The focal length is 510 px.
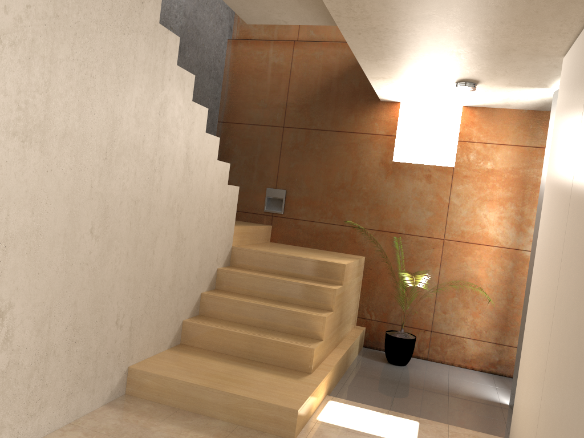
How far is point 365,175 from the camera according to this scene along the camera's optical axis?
5.20 meters

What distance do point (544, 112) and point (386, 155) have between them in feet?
4.91

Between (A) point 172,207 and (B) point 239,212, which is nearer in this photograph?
(A) point 172,207

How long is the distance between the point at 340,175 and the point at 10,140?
3.55 meters

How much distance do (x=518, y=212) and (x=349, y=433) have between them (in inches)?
111

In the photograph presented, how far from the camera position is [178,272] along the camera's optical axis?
3.70 metres

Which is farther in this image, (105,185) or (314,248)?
(314,248)

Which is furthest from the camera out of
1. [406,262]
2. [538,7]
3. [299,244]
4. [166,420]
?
[299,244]

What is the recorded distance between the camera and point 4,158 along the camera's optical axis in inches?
85.1

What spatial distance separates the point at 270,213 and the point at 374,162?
1.24 metres

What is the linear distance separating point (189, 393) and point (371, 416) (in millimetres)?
1228

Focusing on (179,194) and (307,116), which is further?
(307,116)

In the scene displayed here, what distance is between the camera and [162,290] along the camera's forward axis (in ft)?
11.6

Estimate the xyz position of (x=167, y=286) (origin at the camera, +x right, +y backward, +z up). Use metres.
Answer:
(-0.88, -3.58, -0.48)

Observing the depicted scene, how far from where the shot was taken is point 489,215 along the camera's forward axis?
4846 mm

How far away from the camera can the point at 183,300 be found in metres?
3.83

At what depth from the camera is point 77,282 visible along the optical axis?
2.69 m

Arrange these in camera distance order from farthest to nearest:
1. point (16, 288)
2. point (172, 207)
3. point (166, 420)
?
point (172, 207), point (166, 420), point (16, 288)

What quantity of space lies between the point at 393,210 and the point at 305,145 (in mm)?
1158

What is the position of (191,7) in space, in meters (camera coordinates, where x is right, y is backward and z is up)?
(-0.97, -4.88, 2.04)

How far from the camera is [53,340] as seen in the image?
258 cm

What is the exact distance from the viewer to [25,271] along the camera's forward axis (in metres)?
2.35

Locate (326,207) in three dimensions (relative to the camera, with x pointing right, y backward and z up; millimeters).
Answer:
(363, -5326, 117)
